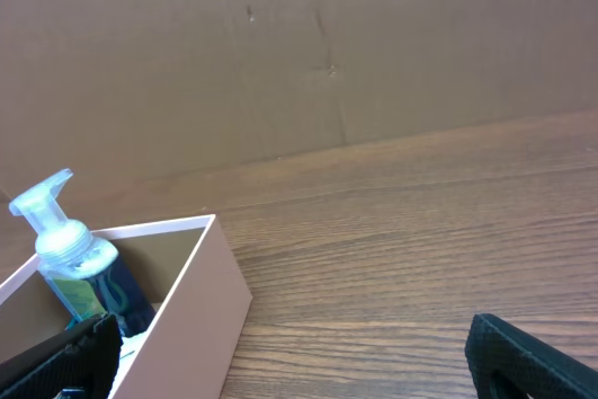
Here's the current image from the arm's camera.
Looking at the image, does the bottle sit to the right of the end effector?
nope
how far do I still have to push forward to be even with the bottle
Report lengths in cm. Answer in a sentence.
The approach depth from the fingertips to the bottle is about 18 cm.
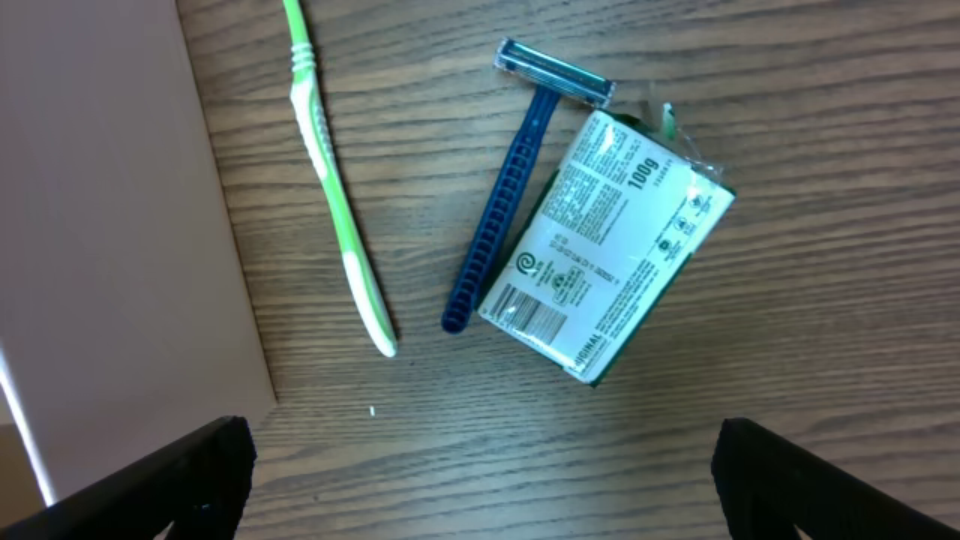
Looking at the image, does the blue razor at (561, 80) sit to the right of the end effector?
yep
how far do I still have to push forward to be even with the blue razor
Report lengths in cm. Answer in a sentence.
The approach depth from the fingertips to the blue razor is about 11 cm.
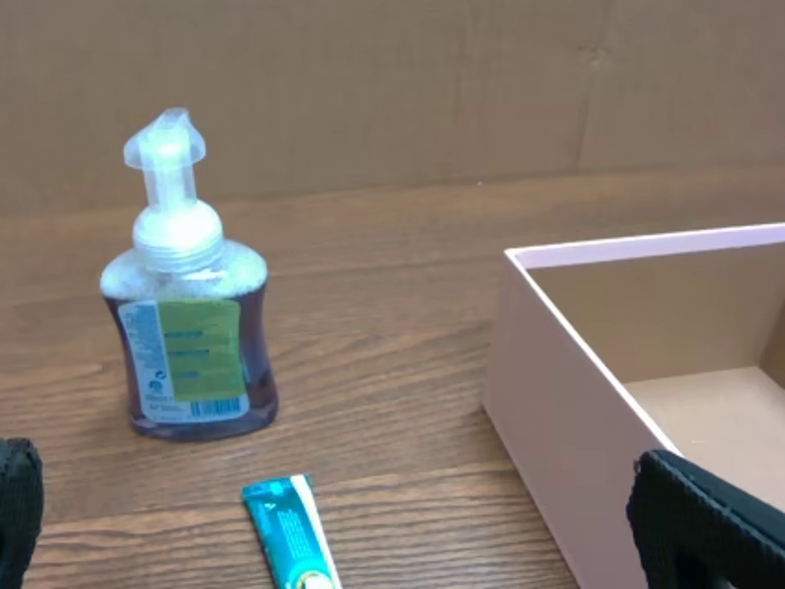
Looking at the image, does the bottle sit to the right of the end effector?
nope
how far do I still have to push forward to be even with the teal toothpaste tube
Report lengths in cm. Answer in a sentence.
The approach depth from the fingertips to the teal toothpaste tube is about 14 cm.
